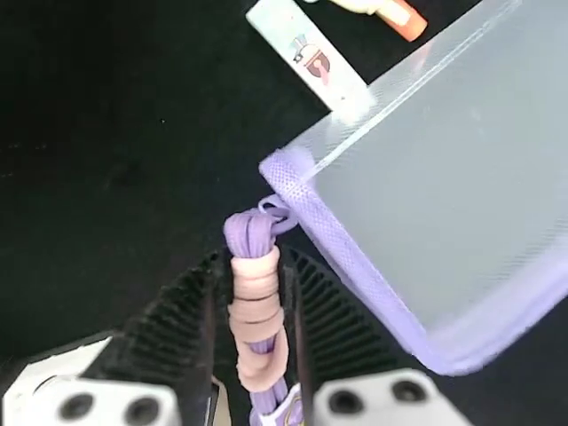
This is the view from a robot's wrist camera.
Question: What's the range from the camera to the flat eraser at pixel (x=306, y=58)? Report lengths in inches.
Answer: 6.6 in

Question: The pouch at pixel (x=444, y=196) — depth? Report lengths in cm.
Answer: 19.2 cm

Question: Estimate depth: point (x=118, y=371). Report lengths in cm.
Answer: 8.0 cm

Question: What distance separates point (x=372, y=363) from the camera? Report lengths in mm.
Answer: 86 mm

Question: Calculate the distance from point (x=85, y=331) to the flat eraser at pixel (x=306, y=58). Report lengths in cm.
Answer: 16.9 cm

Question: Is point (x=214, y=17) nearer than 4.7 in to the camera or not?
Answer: no

